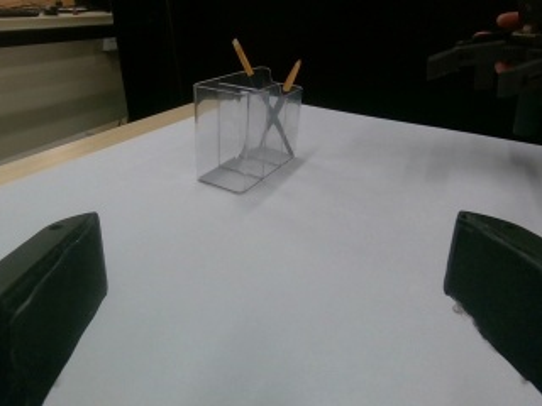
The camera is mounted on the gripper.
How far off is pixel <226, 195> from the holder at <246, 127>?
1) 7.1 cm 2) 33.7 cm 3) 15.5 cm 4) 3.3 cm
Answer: 1)
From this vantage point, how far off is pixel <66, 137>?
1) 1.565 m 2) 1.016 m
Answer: 1)
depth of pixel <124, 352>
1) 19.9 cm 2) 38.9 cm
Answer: 1)
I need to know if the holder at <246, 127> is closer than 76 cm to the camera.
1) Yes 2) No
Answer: 1)
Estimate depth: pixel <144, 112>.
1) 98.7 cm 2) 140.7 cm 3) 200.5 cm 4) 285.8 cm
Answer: 2)
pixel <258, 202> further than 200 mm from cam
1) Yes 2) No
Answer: 1)
